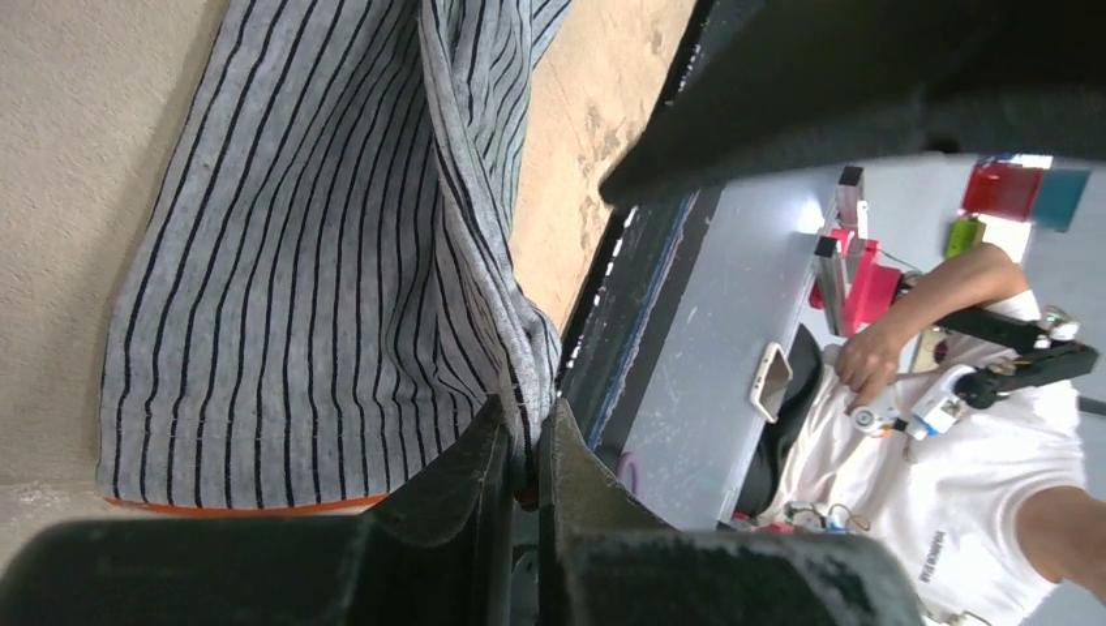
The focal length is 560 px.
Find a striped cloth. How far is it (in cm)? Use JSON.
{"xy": [328, 322], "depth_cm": 17.2}
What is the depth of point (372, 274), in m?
0.180
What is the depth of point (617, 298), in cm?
35.2
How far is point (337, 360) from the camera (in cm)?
17.4
